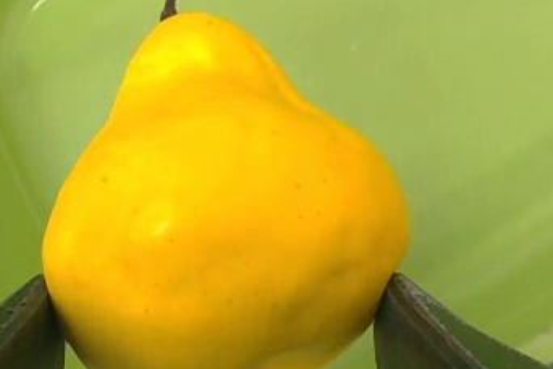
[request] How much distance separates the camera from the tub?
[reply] 0.303 m.
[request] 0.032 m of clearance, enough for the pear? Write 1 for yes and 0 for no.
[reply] 0
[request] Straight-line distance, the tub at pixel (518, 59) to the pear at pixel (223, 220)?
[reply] 0.235 m.
